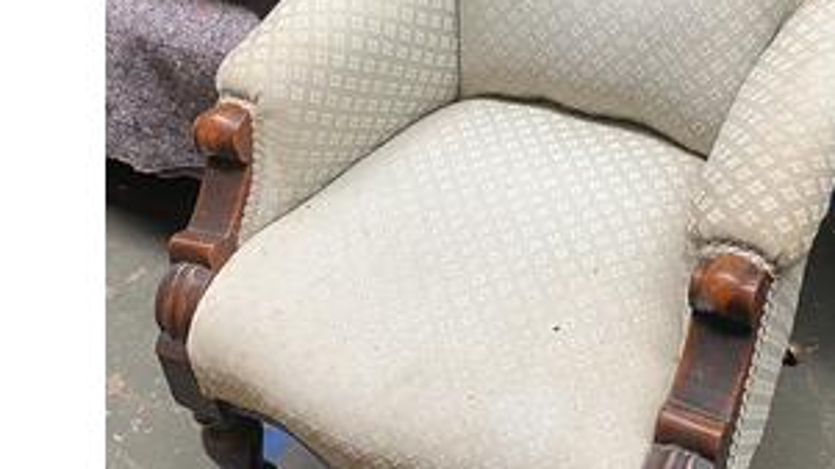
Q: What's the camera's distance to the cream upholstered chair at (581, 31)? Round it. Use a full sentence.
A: From the lens, the cream upholstered chair at (581, 31) is about 143 cm away.
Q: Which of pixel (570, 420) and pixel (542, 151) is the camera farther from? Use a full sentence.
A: Of pixel (570, 420) and pixel (542, 151), the more remote from the camera is pixel (542, 151).
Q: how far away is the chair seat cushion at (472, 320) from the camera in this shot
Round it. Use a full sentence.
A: The z-distance from the camera to the chair seat cushion at (472, 320) is 125 cm.
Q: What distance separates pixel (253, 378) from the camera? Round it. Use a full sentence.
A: From the look of it, pixel (253, 378) is 126 cm from the camera.
